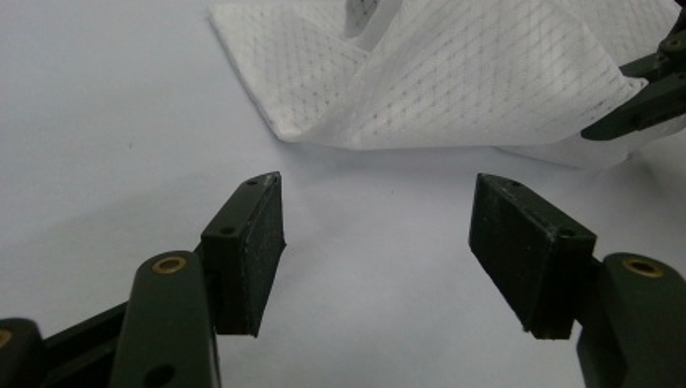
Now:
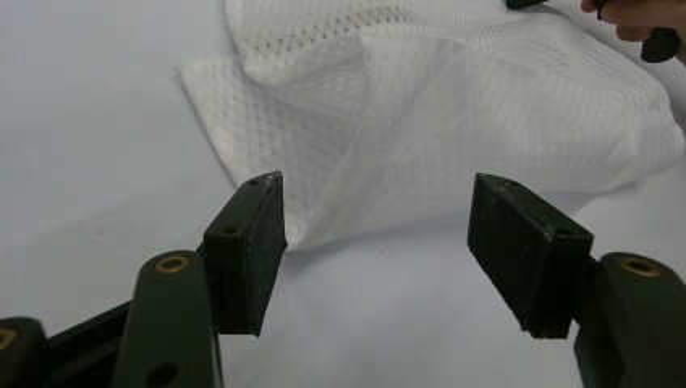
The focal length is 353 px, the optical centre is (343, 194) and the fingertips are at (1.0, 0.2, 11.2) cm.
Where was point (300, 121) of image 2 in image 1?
[328, 57]
